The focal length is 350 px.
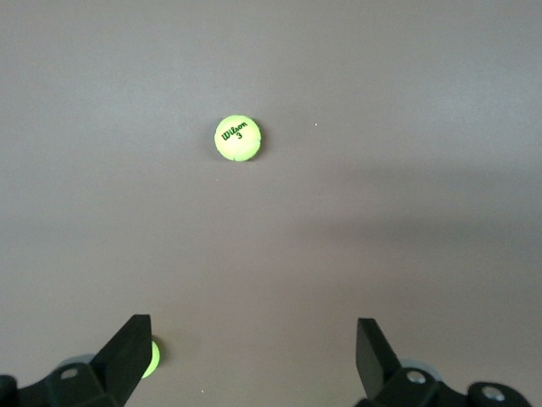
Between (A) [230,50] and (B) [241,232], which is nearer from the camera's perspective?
(A) [230,50]

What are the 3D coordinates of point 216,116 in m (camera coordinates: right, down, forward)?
(-0.086, -0.138, 0.556)

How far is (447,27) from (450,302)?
44.7 cm

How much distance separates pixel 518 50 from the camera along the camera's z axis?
51.9 centimetres

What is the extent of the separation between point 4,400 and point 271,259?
0.509 meters

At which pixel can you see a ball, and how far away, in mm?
(236, 139), 499 mm

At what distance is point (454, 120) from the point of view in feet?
1.778

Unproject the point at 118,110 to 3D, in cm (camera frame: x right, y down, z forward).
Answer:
(-24.4, -14.9, 56.0)

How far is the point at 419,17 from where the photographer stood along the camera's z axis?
0.516 m

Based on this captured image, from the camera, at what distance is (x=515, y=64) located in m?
0.522

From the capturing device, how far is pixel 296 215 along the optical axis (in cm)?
58.1

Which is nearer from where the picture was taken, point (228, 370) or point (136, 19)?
point (136, 19)

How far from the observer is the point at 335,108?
0.546 meters

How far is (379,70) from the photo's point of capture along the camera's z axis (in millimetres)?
533

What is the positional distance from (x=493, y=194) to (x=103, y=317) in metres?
0.708

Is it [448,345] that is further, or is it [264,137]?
[448,345]

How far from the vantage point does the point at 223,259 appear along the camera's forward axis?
1.972ft

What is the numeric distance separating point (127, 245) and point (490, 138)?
624 millimetres
